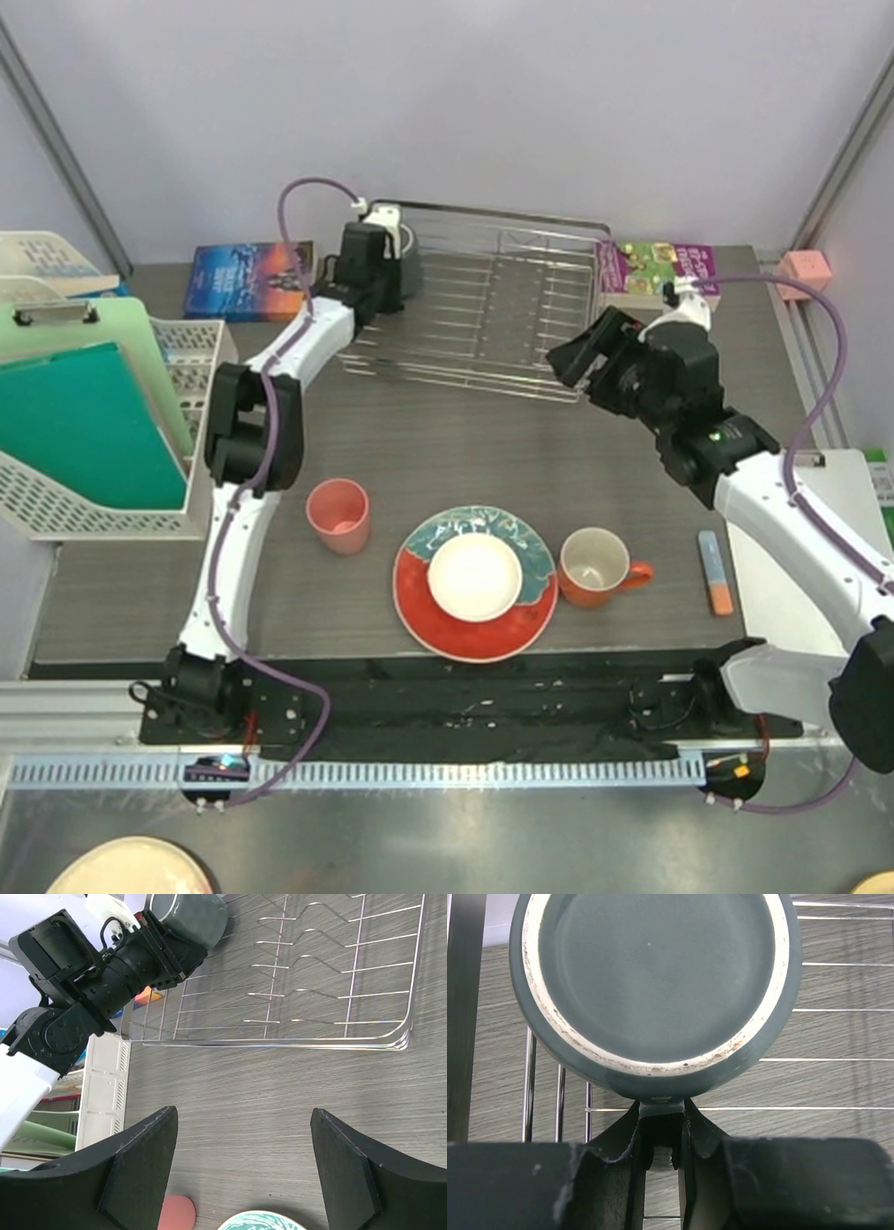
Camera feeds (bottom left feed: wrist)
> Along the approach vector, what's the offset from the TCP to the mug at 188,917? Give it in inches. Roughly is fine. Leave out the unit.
14
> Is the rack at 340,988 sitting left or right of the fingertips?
right
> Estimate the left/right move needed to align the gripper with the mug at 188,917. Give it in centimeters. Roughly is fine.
8 left
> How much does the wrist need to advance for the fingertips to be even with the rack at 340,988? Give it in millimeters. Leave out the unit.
239
